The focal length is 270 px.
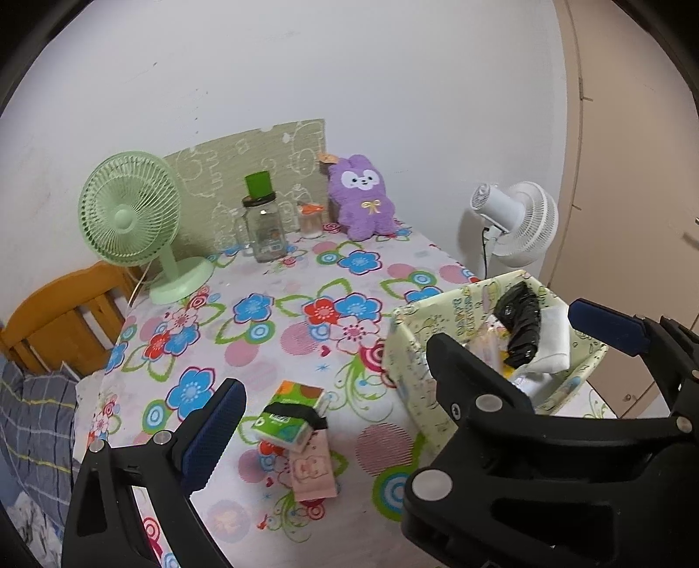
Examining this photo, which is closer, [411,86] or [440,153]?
[411,86]

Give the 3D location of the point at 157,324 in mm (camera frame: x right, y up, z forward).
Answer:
(-370, -37, 414)

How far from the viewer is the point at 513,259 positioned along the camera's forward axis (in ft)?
2.28

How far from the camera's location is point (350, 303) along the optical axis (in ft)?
1.38

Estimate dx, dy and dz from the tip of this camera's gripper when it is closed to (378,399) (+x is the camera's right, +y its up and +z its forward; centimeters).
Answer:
(3.0, -6.9, 15.4)

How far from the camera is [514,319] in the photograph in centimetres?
24.6

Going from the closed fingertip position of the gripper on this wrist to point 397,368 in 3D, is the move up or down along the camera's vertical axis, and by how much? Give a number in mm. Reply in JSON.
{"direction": "down", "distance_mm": 27}

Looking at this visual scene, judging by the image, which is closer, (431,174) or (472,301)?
(472,301)

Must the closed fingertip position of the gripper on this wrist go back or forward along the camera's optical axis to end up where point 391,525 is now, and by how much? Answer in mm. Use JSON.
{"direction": "forward", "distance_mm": 45}

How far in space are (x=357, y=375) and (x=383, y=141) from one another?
59.9 centimetres

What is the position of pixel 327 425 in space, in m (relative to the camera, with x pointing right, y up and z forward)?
(-0.026, -0.123, 0.256)

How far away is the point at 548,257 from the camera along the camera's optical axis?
1.06 metres

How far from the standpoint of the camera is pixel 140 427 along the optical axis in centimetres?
24.8

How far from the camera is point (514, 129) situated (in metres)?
0.68

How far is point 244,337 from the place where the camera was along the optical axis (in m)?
0.38

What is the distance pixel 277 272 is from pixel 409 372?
0.37 metres

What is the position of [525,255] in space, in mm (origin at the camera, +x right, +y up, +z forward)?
(500, 143, 653)

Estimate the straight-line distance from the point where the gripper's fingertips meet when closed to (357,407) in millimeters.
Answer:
166

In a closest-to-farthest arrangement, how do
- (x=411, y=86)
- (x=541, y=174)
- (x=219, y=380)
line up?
1. (x=219, y=380)
2. (x=411, y=86)
3. (x=541, y=174)

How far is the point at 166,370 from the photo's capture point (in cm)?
32.9

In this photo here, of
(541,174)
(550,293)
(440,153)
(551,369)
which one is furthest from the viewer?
(541,174)

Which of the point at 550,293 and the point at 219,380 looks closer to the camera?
the point at 550,293

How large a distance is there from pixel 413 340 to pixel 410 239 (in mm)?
416

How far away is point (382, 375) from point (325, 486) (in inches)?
5.81

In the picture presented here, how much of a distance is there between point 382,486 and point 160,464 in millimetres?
212

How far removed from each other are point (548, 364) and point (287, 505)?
0.30 meters

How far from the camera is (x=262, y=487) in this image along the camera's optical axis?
0.682 feet
